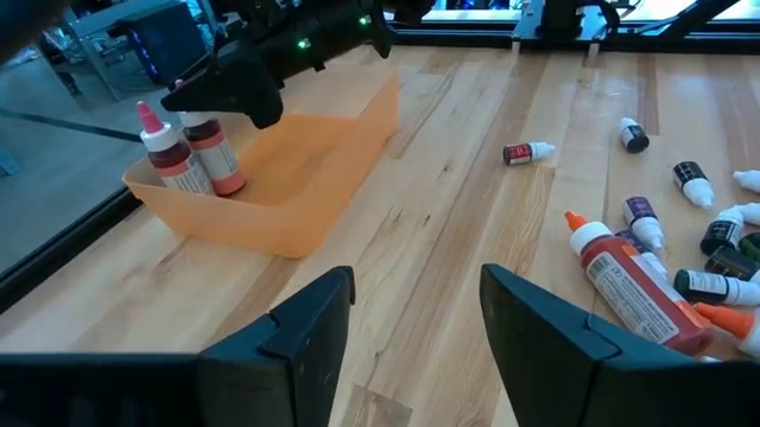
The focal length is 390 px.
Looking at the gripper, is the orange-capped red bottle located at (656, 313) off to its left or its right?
right

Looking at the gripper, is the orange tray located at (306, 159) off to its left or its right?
left

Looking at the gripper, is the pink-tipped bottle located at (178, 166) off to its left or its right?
left

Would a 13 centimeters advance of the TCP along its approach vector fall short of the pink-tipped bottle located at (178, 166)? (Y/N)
Y

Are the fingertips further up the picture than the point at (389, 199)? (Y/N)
N

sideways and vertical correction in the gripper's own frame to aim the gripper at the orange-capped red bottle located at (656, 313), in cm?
14.5 centimeters right / 7.0 centimeters down

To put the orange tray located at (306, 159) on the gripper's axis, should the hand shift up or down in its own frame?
down

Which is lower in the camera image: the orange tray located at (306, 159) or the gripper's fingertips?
the gripper's fingertips

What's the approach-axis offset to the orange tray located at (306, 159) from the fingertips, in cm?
about 33.8 centimeters

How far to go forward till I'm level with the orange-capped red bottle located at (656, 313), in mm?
about 89 millimeters

